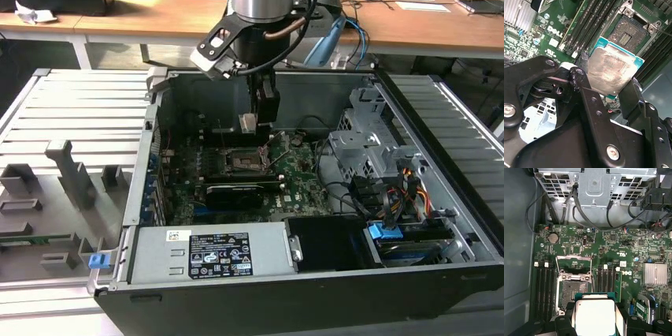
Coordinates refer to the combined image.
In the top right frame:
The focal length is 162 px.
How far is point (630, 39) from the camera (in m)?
0.26
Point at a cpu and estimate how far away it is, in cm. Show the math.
Location: (607, 68)
Endpoints: (588, 58), (628, 81)
Size in the image = √((628 - 588)² + (81 - 58)²) = 46 px
Real size ≈ 4.2 cm
Distance = focal length · real size / size in the image = 162 · 4.2 / 46 = 14.8 cm
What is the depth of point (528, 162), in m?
0.05
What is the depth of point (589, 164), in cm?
6.1
